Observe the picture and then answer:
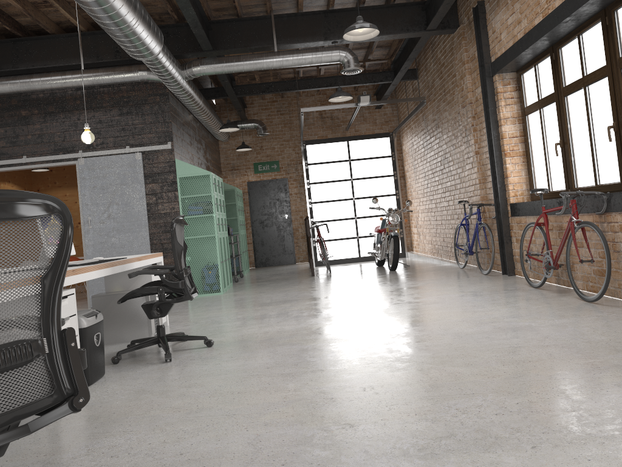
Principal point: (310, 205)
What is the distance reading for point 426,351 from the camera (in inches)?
139

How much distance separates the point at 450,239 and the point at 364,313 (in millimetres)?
4895

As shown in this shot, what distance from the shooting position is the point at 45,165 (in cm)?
805

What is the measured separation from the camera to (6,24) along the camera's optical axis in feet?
24.3

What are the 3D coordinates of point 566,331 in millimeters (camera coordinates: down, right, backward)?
(857, 1746, -3677)

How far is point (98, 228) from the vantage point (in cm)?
801

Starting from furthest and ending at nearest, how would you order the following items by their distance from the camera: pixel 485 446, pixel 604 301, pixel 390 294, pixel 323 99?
pixel 323 99
pixel 390 294
pixel 604 301
pixel 485 446

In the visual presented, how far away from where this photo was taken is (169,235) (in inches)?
317

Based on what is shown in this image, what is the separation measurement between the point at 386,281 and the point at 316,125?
6.44m

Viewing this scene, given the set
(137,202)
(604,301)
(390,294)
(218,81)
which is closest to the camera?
(604,301)

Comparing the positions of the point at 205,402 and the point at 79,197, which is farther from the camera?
the point at 79,197

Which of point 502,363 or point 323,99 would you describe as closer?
point 502,363

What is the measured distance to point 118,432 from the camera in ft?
8.49

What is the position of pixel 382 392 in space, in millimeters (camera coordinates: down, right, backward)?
(965, 370, -2790)

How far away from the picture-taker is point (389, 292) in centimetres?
648

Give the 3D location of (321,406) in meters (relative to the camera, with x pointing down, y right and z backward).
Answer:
(0.99, 0.05, -2.67)

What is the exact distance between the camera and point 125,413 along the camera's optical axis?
288 cm

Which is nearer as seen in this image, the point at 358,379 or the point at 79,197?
the point at 358,379

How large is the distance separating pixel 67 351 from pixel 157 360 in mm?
2524

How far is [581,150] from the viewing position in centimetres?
548

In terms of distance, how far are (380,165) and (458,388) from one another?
10728mm

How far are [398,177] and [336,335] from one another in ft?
30.2

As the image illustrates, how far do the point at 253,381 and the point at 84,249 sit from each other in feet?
18.6
